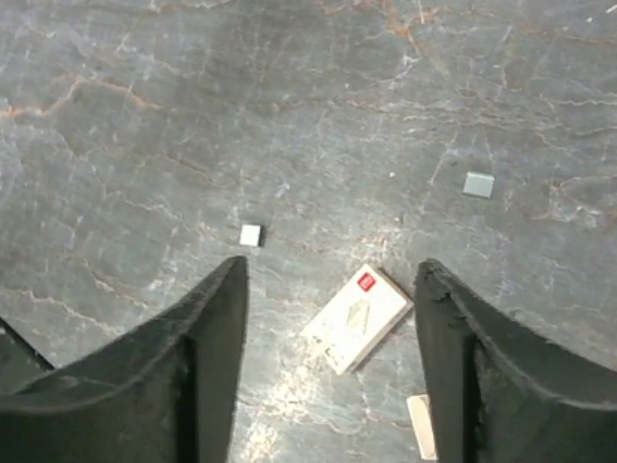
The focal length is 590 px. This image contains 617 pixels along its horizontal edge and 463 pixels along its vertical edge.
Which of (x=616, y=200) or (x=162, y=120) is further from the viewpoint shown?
(x=162, y=120)

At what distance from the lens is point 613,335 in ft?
0.910

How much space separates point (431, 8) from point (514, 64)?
0.062 m

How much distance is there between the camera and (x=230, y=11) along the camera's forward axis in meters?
0.387

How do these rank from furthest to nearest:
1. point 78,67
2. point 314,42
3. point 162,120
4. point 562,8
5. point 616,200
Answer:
point 78,67, point 162,120, point 314,42, point 562,8, point 616,200

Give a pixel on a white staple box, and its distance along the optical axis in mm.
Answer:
[359,317], 308 mm

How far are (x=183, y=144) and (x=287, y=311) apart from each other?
132mm

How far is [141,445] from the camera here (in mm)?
69

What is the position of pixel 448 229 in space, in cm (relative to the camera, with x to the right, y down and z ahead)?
(7.6, -0.1, 31.4)

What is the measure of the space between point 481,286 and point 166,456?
24.9 centimetres

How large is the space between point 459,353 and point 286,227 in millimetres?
257

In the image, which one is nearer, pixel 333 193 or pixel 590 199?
pixel 590 199

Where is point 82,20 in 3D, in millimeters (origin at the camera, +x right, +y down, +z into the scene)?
(-168, -158, 435)

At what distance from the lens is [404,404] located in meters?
0.310

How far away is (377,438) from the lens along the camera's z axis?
31.3 centimetres

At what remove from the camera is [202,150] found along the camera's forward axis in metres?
0.379

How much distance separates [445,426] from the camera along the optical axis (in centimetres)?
11.1

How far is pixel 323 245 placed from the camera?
1.112 feet
